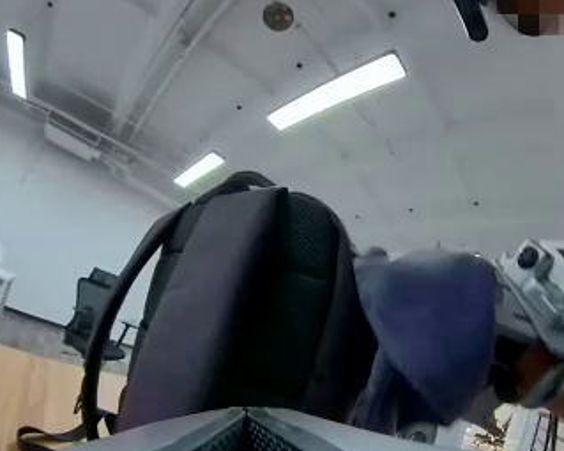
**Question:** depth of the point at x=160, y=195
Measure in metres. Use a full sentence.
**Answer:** The point at x=160, y=195 has a depth from the camera of 4.450 metres.

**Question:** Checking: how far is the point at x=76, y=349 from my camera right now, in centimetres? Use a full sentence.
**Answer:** The point at x=76, y=349 has a depth from the camera of 169.0 centimetres.

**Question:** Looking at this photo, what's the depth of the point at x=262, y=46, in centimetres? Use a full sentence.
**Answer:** From where the picture was taken, the point at x=262, y=46 is about 266.4 centimetres away.

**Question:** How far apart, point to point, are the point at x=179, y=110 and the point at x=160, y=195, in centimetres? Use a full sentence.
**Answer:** The point at x=160, y=195 lies at a distance from the point at x=179, y=110 of about 151.0 centimetres.

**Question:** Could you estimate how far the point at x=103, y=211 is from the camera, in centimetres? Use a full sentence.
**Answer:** The estimated depth of the point at x=103, y=211 from the camera is 407.7 centimetres.

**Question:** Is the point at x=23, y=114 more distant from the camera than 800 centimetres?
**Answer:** no

